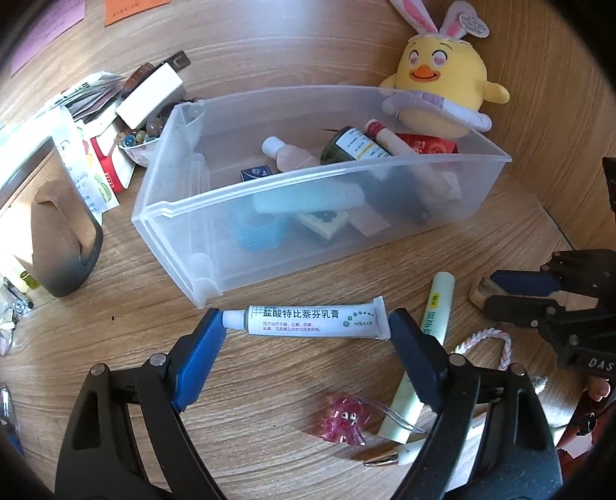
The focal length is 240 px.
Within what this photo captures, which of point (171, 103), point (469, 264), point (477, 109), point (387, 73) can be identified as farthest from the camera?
point (387, 73)

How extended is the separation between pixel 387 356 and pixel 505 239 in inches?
7.01

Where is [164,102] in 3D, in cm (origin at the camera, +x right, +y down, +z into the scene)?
(-14.9, -15.4, 17.8)

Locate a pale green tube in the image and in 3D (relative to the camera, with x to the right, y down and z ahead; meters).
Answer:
(435,307), at (0.074, 0.034, 0.121)

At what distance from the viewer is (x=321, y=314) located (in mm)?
117

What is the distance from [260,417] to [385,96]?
1.027ft

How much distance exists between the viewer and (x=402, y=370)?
0.111 metres

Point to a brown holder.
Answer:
[62,239]

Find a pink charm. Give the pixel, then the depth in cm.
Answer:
(344,421), 9.0 cm

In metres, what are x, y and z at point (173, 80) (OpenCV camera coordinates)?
(-0.135, -0.168, 0.163)

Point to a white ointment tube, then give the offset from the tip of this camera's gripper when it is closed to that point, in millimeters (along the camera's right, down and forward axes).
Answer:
(308, 319), offset (0, 0, -15)

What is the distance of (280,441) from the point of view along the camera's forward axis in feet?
0.286

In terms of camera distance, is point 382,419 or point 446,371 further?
point 382,419

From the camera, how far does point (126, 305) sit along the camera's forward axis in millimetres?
128

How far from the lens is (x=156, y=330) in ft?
0.393

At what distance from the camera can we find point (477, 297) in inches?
5.12

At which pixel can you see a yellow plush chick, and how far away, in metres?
[442, 89], 0.217 metres

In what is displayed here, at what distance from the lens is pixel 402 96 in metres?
0.227

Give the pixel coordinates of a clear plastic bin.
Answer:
(308, 180)

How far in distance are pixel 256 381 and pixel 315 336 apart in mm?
41

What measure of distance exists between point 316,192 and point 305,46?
0.964 ft

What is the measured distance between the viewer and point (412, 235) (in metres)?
0.174
